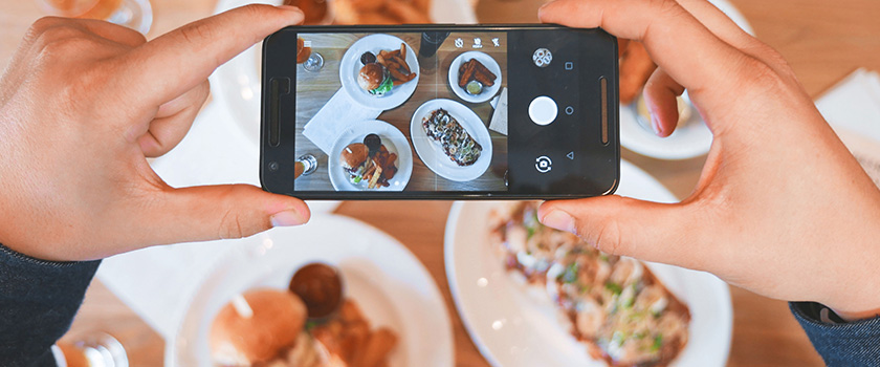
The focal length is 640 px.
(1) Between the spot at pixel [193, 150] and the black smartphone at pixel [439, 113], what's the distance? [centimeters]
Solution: 19.5 centimeters
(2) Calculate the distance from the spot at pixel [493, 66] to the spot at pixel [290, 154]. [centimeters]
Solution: 9.9 centimeters
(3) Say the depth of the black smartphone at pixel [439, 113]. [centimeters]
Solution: 29.0 centimeters
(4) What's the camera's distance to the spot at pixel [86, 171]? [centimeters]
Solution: 26.5 centimeters
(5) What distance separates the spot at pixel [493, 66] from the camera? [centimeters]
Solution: 29.0 centimeters
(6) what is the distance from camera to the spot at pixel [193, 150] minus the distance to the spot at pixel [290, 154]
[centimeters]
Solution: 12.4 centimeters
